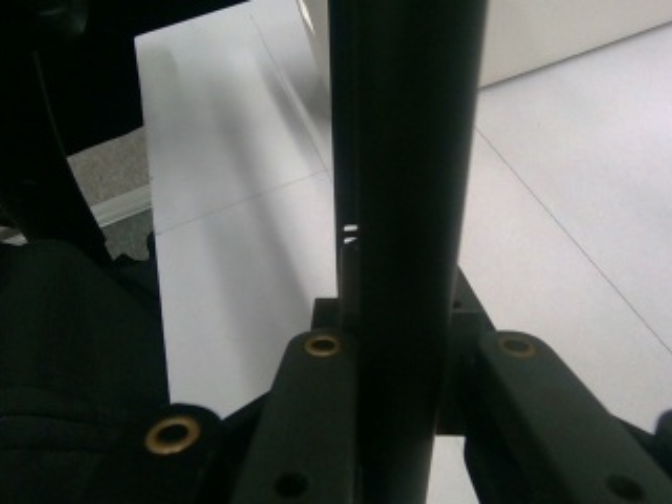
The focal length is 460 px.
**Question:** Of the spot at (45, 307) and the spot at (82, 225), is the latter farther from the camera?
**Answer:** Yes

**Question:** Measure the straight-line distance from the spot at (553, 97) to the spot at (660, 328).
**Answer:** ~15.6 cm

**Question:** Work out which of the spot at (637, 454) and the spot at (553, 97) is closer to the camera.
**Answer:** The spot at (637, 454)

**Question:** Estimate the true distance between the spot at (53, 187) and the spot at (599, 229).
**Answer:** ~43.6 cm

**Question:** Could you figure out which of the spot at (660, 328) and the spot at (599, 229) is farther away?
**Answer:** The spot at (599, 229)

